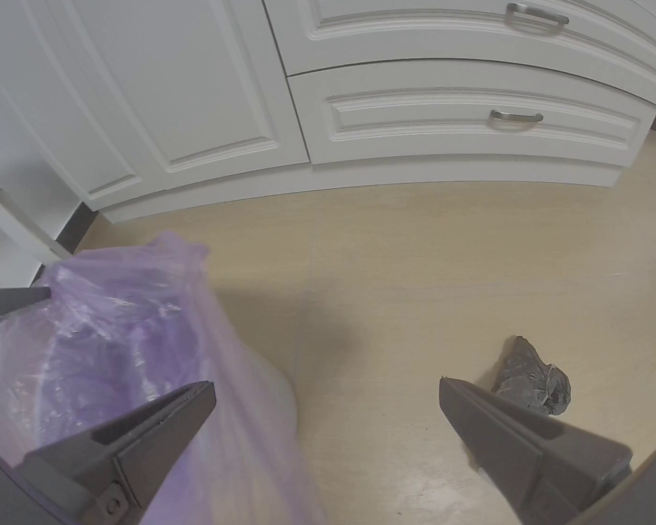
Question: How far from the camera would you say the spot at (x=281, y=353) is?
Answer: 36.2 centimeters

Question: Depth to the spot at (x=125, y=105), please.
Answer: 35.4 centimeters

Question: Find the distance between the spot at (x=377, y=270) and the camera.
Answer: 41.4 centimeters

